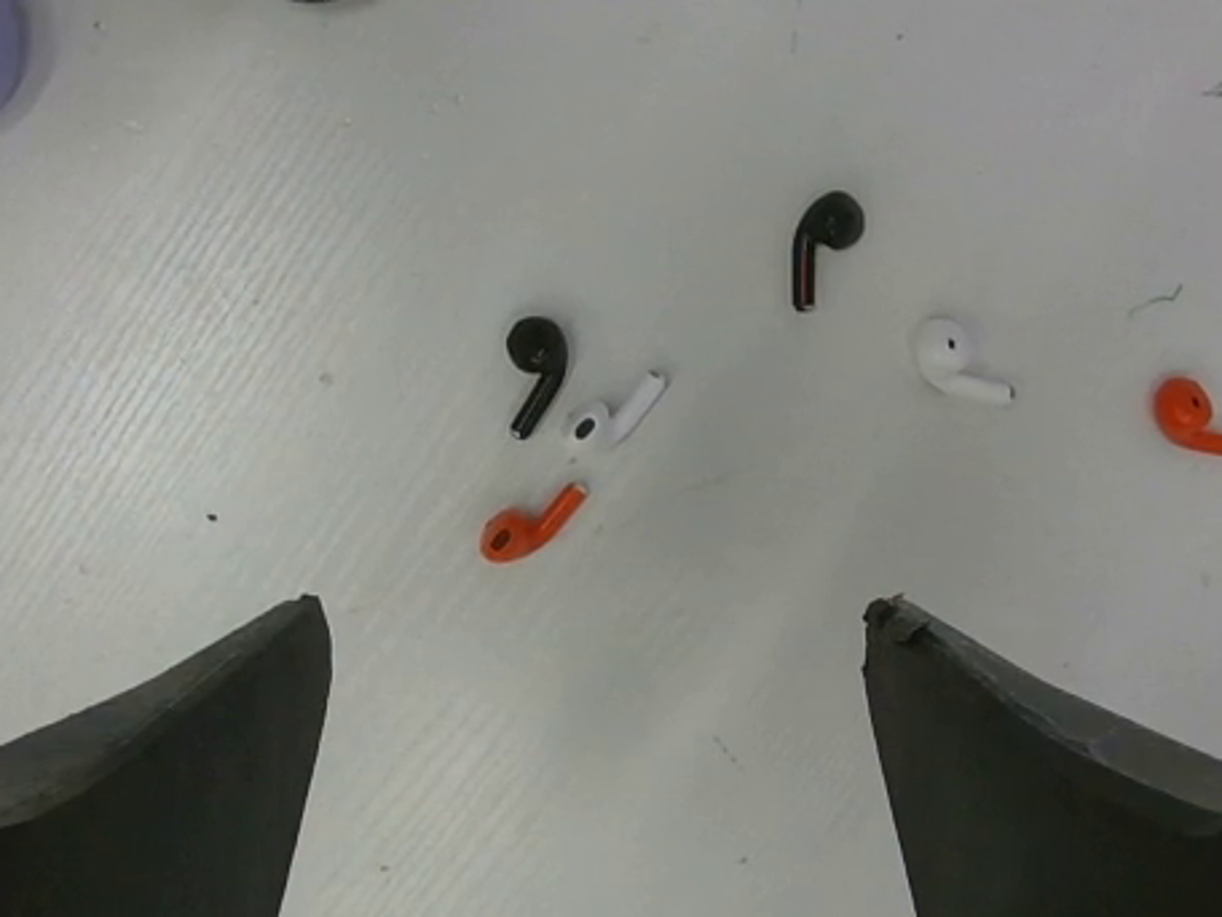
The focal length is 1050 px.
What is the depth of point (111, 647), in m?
0.288
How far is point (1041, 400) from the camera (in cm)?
29.6
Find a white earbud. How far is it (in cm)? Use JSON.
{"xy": [944, 349], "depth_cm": 28.9}
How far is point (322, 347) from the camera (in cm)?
28.0
